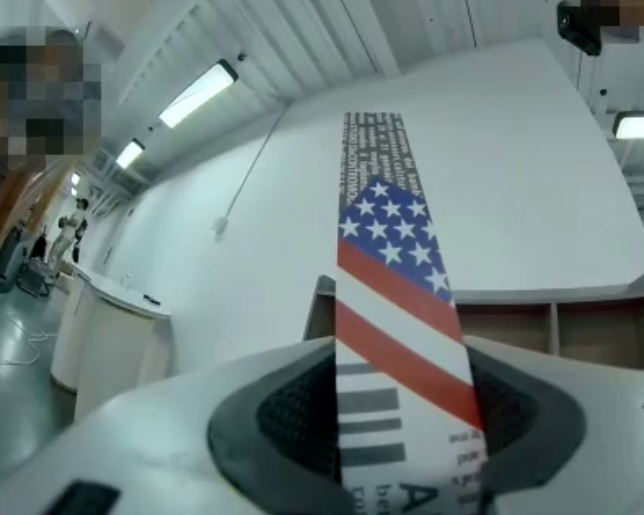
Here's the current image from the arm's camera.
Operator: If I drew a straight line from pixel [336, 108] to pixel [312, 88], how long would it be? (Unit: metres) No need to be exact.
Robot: 0.6
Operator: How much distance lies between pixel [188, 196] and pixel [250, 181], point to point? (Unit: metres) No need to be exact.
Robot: 1.1
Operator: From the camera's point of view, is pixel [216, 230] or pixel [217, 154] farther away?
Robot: pixel [217, 154]
